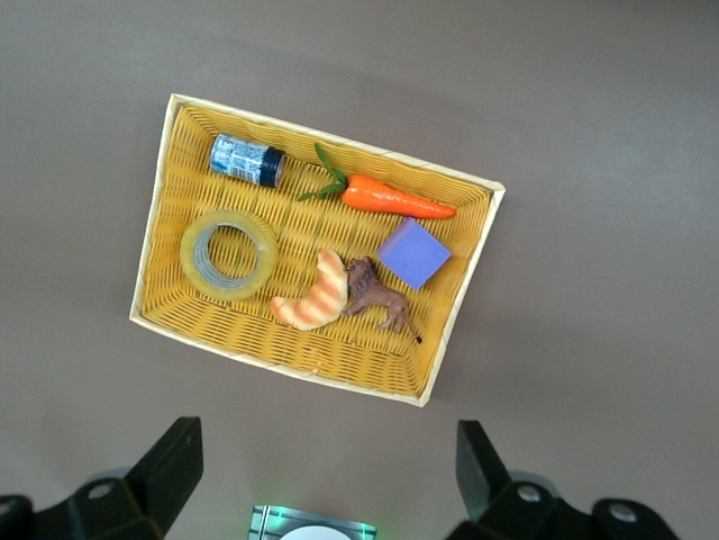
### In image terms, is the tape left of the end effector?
Yes.

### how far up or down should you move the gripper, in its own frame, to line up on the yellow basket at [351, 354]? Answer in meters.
0.100 m down.

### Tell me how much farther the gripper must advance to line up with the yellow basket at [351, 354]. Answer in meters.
~0.413 m.

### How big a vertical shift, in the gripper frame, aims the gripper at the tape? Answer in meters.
0.005 m up.

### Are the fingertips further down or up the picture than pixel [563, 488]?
Up.

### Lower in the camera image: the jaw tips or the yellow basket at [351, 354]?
The jaw tips.

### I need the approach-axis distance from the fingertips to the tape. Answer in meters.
~0.381 m.

